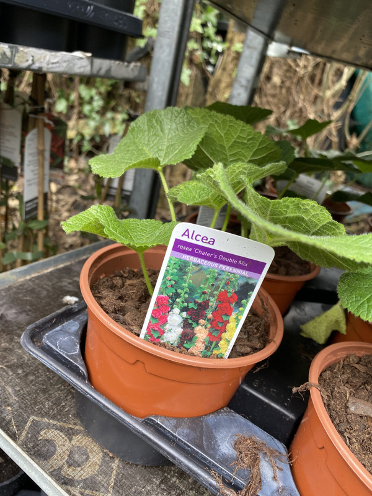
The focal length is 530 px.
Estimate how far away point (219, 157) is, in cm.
41.2
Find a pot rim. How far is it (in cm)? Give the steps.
Pixel: (163, 351)
Edges: (80, 286), (270, 354)
Apparent size = sqrt((270 - 80)^2 + (354 - 286)^2) = 202 px
Actual size ≈ 12.4 cm
Distance = focal length * actual size / apparent size = 530 * 12.4 / 202 = 32.5 cm
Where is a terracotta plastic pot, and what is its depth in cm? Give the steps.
Pixel: (152, 363)
Edges: (82, 292), (230, 397)
Apparent size = sqrt((230 - 82)^2 + (397 - 292)^2) = 181 px
Actual size ≈ 11.7 cm
Distance = focal length * actual size / apparent size = 530 * 11.7 / 181 = 34.3 cm
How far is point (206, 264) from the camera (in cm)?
31.6
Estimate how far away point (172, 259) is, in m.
0.313
